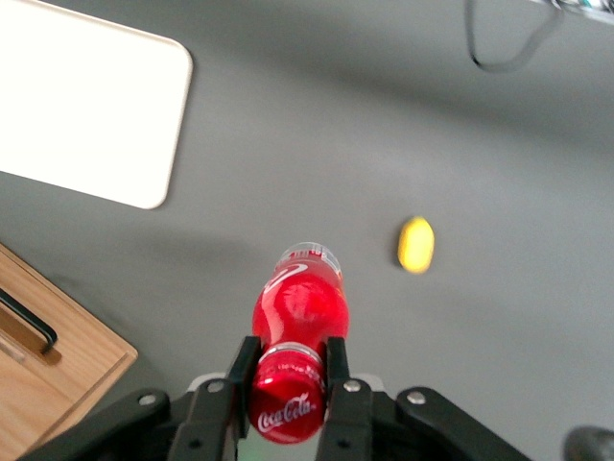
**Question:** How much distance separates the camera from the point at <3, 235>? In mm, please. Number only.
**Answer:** 622

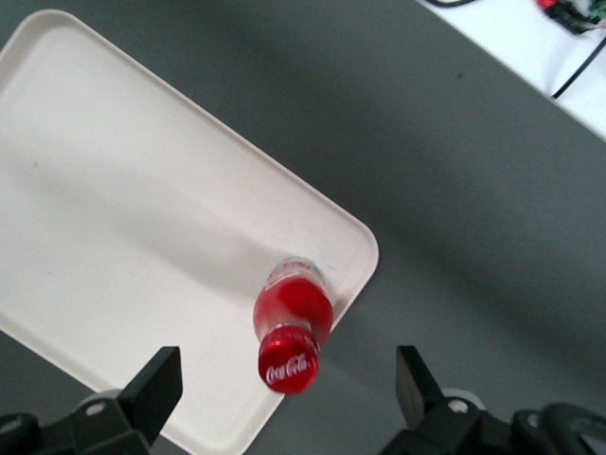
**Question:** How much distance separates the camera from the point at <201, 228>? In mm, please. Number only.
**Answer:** 339

